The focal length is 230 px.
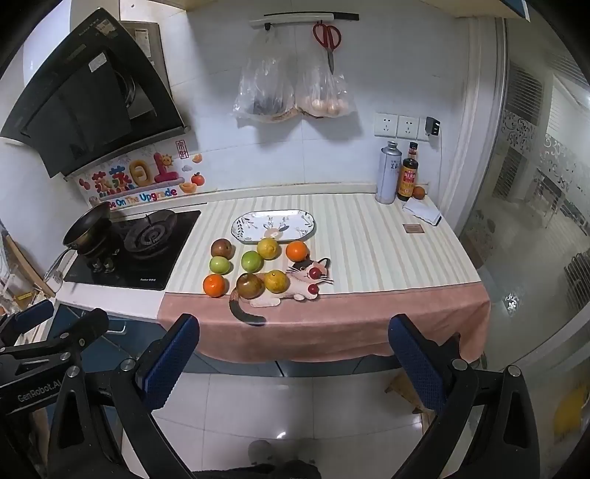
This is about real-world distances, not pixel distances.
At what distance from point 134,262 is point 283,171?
679 mm

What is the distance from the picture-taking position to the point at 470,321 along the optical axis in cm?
55.6

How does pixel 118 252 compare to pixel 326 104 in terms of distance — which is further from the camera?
pixel 118 252

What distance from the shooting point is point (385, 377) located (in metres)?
1.056

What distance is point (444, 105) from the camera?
1.918 ft

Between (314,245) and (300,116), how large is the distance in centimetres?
44.9

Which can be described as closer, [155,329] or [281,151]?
[155,329]

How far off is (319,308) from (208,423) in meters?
1.026

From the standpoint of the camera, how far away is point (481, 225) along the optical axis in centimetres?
67.3

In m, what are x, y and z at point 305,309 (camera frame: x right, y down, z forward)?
(0.030, 0.146, 0.550)

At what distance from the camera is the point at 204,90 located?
59.8cm

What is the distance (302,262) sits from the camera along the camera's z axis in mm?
659

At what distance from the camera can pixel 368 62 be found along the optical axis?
1.714 feet

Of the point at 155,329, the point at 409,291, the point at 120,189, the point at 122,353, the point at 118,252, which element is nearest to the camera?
the point at 409,291

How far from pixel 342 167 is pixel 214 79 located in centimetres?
58.3

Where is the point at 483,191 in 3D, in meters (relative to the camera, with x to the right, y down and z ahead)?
(0.739, -0.231, 0.632)

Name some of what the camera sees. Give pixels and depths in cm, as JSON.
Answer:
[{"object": "tabletop", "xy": [387, 240], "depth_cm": 69.9}, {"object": "bare plate", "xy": [240, 225], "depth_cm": 78.0}]

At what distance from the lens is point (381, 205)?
2.733ft
